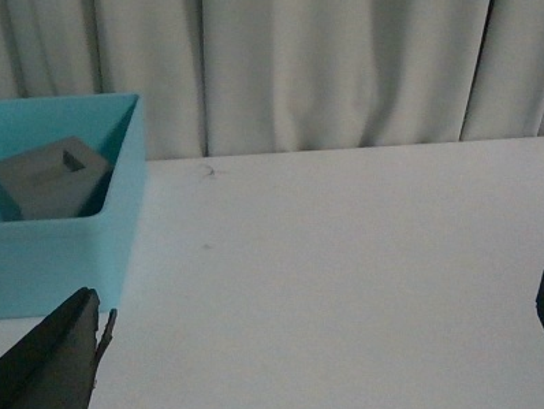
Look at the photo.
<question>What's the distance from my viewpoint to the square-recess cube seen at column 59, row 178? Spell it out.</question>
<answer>forty-nine centimetres</answer>
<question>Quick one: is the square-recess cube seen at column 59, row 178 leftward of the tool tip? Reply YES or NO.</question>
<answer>YES</answer>
